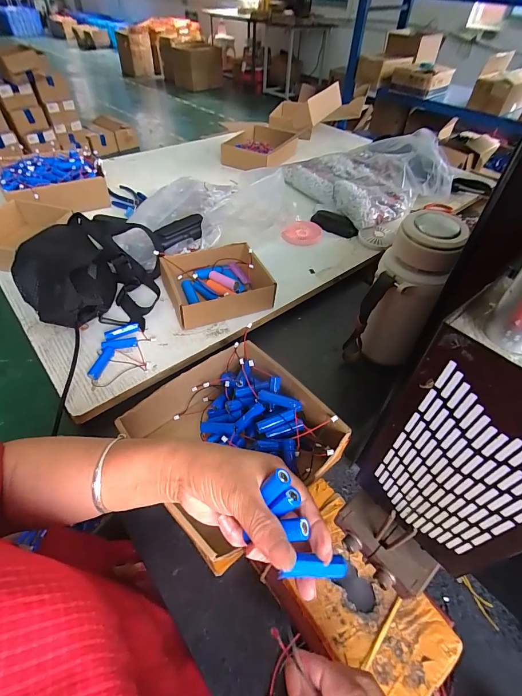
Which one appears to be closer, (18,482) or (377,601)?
(377,601)

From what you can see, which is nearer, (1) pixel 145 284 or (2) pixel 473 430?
(2) pixel 473 430

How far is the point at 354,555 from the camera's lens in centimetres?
27.5

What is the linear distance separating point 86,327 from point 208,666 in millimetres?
456

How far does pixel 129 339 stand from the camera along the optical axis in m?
0.50

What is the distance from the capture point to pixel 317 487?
1.022 ft

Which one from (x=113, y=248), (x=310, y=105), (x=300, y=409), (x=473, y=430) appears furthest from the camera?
(x=310, y=105)

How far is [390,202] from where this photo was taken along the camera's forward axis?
75.8cm

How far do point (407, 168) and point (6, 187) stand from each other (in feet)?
3.02

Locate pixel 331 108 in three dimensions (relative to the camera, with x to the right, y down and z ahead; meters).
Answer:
(0.179, -0.613, 0.859)

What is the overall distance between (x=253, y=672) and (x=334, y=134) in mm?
1492

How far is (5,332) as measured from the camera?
5.229 ft

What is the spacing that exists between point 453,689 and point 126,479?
0.34 m

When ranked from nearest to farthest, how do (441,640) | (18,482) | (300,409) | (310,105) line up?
(441,640) < (18,482) < (300,409) < (310,105)

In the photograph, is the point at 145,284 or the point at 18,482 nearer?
the point at 18,482

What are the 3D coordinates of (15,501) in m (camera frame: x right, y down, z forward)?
(-0.209, 0.131, 0.286)

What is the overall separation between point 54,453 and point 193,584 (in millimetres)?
189

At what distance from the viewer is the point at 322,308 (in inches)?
25.44

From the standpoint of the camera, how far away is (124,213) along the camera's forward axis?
0.78 metres

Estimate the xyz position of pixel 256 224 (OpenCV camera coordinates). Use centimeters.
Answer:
(-0.9, -21.9, 59.4)

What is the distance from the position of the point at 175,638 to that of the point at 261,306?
433 mm

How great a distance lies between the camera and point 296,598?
261 millimetres

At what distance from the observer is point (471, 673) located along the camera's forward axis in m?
0.30
